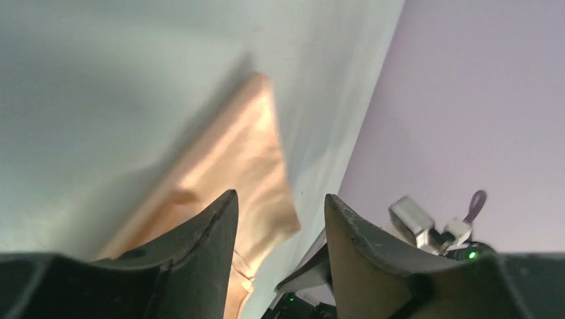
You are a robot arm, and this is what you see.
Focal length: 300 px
Guess how far pixel (454, 305) is from the lens. Roughly 3.9 cm
Guess how far pixel (523, 100) is from the lens. Roughly 62.3 cm
Guess how far pixel (490, 98) is from the lens. Roughly 64.7 cm
Guess how far pixel (220, 214) is from the lens. Roughly 10.8 cm
Guess how far pixel (254, 258) is from the lens. Roughly 32.3 cm
Guess how far pixel (176, 311) is from the lens. Roughly 6.1 cm
From this vantage point, how far off is pixel (172, 158)? Roughly 14.8 cm
